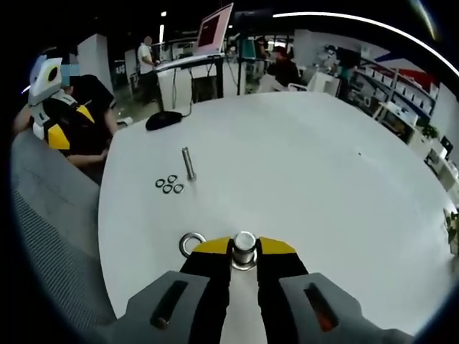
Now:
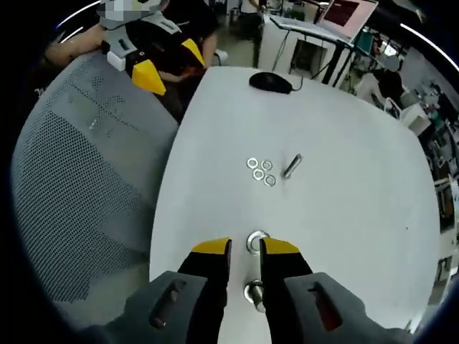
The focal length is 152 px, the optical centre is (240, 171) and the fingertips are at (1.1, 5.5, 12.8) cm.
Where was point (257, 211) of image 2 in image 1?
[177, 218]
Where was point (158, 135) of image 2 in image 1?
[86, 201]
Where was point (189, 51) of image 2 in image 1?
[83, 115]
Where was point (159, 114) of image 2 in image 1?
[84, 183]
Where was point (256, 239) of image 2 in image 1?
[190, 242]
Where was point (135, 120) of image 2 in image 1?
[68, 193]
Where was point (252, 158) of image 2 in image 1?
[159, 179]
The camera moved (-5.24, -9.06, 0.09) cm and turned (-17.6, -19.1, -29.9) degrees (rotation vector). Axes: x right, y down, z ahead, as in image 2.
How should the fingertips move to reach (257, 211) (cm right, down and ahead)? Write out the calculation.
Same point in image 1: (177, 218)
Lens distortion: small
With the camera's turn undone = (177, 218) rotated by (17.6, 19.1, 29.9) degrees = (228, 148)
Shift in y = 148 - 211 = -63 px
Pixels from centre = 148 - 171 = -23 px
Depth = (focal length * move down - pixels from centre * move ahead) / shift = (152 * (-9.06) - (-23) * 0.09) / (-63) = (-1377.12 - (-2.07)) / (-63) = -1375.05 / (-63) = 21.8 cm
Right of the camera ≈ 2.5 cm
Down from the camera ≈ 6.0 cm
From the fingertips = (right, down, depth) - fingertips = (2.5, 6.0, 21.8) - (1.1, 5.5, 12.8) = (1.4, 0.5, 9.0) cm
If I closed now, would that point be between the fingertips? no
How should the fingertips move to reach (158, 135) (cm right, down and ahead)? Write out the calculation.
Same point in image 1: (86, 201)
Lens distortion: too large to triangulate
Depth by eye ≈ 24.6 cm
Right of the camera ≈ -15.2 cm
Down from the camera ≈ -6.6 cm
From the fingertips = (right, down, depth) - fingertips = (-15.2, -6.6, 24.6) - (1.1, 5.5, 12.8) = (-16.3, -12.1, 11.8) cm
If I closed now, would that point be between the fingertips? no
